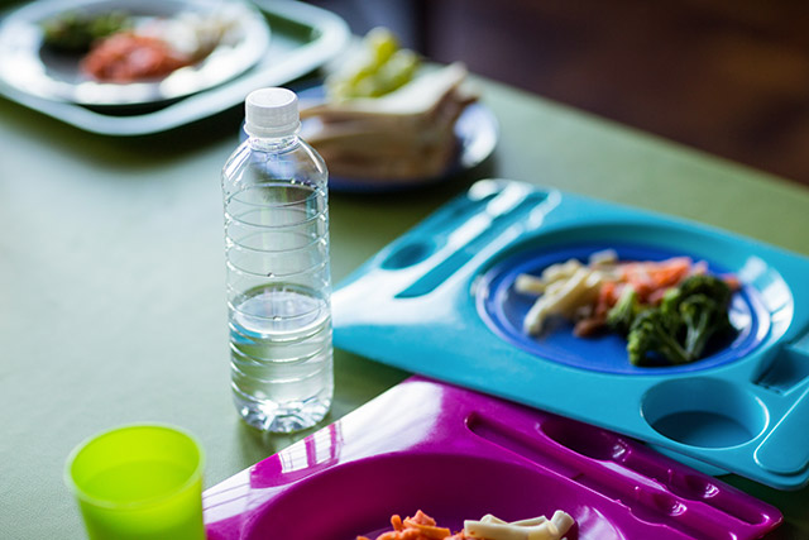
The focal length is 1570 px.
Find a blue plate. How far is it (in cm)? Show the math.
Position in the image: (606, 345)
Opposite edges: (477, 297), (765, 335)
Span in pixels = sqrt((765 - 477)^2 + (335 - 297)^2) = 290 px
Real span: about 19.2 cm
Distance = focal length * real span / span in pixels = 1570 * 19.2 / 290 = 103.9 cm
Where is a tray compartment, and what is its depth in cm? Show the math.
Position in the image: (704, 412)
Opposite edges: (641, 405), (767, 420)
Span in pixels = sqrt((767 - 641)^2 + (420 - 405)^2) = 127 px
Real span: about 7.7 cm
Distance = focal length * real span / span in pixels = 1570 * 7.7 / 127 = 95.2 cm
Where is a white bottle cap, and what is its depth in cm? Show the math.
Position in the image: (272, 113)
Opposite edges: (245, 115), (297, 110)
Span in pixels = sqrt((297 - 245)^2 + (115 - 110)^2) = 52 px
Real span: about 2.8 cm
Distance = focal length * real span / span in pixels = 1570 * 2.8 / 52 = 84.5 cm
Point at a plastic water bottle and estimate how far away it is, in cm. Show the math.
Position in the image: (278, 268)
Opposite edges: (271, 89), (283, 430)
Span in pixels = sqrt((283 - 271)^2 + (430 - 89)^2) = 341 px
Real span: about 20.6 cm
Distance = focal length * real span / span in pixels = 1570 * 20.6 / 341 = 94.8 cm
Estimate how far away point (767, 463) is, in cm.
87.3
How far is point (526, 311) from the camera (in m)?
1.059
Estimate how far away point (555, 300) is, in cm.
104.0
